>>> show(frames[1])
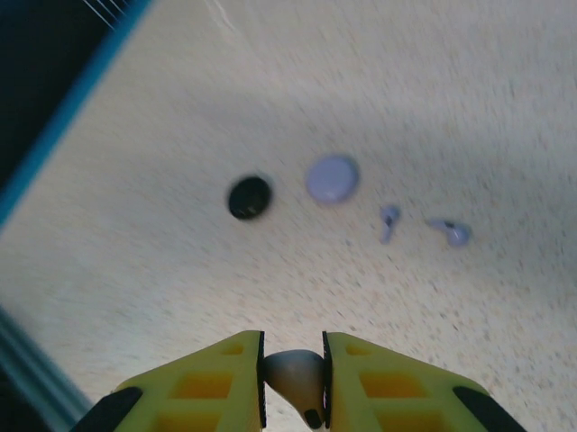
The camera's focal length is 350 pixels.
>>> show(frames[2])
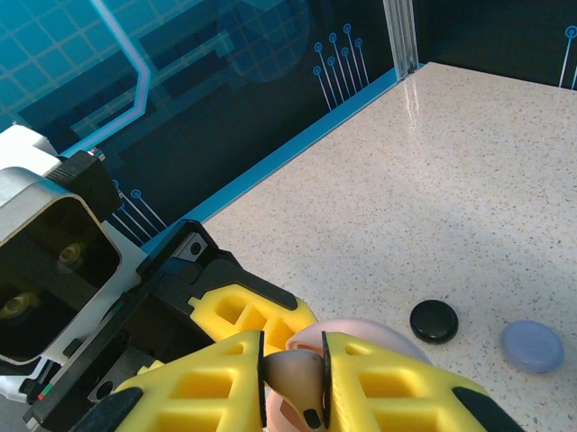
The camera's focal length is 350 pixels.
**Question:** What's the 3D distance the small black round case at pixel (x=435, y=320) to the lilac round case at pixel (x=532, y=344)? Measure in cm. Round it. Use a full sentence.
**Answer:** Measured point to point, the small black round case at pixel (x=435, y=320) and the lilac round case at pixel (x=532, y=344) are 9cm apart.

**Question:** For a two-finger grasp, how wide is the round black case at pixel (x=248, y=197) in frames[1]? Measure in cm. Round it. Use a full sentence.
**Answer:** Measured across, the round black case at pixel (x=248, y=197) in frames[1] comes to 5cm.

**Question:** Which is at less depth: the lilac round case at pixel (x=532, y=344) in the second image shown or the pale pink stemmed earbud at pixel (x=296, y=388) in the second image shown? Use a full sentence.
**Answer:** Of the pale pink stemmed earbud at pixel (x=296, y=388) in the second image shown and the lilac round case at pixel (x=532, y=344) in the second image shown, the one nearer the lens is the pale pink stemmed earbud.

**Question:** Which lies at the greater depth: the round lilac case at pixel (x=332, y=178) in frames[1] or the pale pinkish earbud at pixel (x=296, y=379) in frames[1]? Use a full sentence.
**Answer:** Between the pale pinkish earbud at pixel (x=296, y=379) in frames[1] and the round lilac case at pixel (x=332, y=178) in frames[1], the one that lies farther from the camera is the round lilac case.

